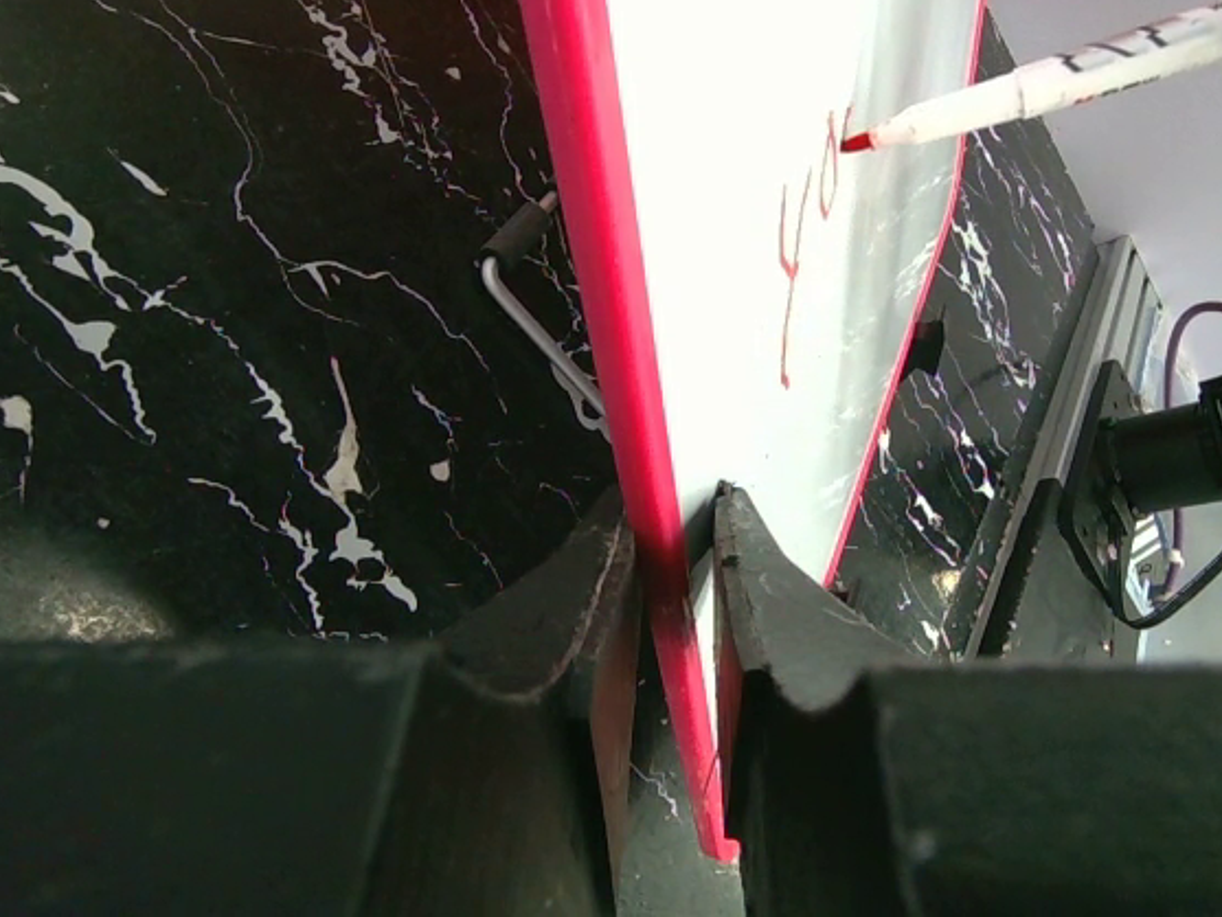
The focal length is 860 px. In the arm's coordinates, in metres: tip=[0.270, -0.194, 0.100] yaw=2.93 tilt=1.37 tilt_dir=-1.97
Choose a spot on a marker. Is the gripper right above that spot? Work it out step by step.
Marker: pixel (1198, 38)
Going straight down, the gripper lands at: (417, 588)
Gap right in the picture ≈ 0.046 m
Gap up in the picture ≈ 0.077 m
Picture right, in the arm's axes = (cos(yaw), sin(yaw)) = (cos(2.93), sin(2.93)) = (-0.978, 0.210)
Picture up, in the arm's axes = (-sin(yaw), cos(yaw)) = (-0.210, -0.978)
Move = gap right × picture right + gap up × picture up = 0.046 × (-0.978, 0.210) + 0.077 × (-0.210, -0.978) = (-0.061, -0.066) m
Goal = tip + move = (0.270, -0.194) + (-0.061, -0.066) = (0.209, -0.260) m
Distance to move = √((-0.061)² + (-0.066)²) = 0.090 m
Lined up (within 0.02 m)? 0.090 ≥ 0.02, so no
